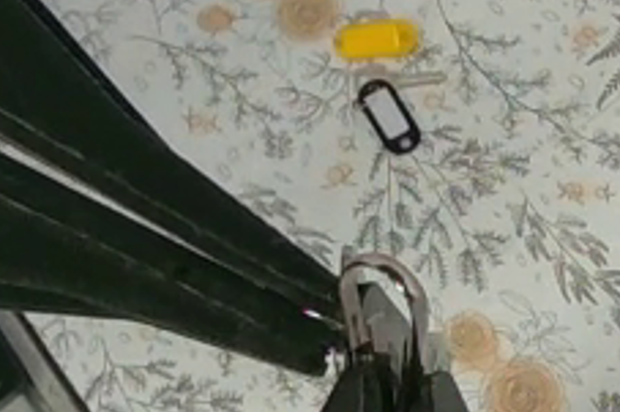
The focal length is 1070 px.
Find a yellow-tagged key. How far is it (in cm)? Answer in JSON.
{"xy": [370, 39], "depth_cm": 61.8}
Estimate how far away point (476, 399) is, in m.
0.550
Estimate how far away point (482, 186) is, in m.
0.588
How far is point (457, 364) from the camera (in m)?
0.557
